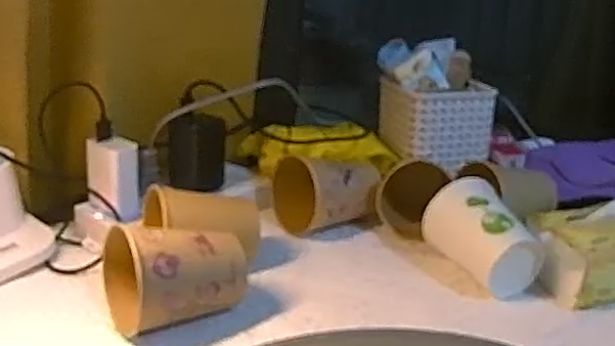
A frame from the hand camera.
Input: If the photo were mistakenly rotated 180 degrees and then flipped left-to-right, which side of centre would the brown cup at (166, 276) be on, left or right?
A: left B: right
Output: A
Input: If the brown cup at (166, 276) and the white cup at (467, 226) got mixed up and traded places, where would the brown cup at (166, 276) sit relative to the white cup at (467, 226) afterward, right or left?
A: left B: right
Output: B
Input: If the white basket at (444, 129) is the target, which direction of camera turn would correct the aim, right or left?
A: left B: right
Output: B
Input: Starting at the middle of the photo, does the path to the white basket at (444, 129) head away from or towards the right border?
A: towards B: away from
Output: A
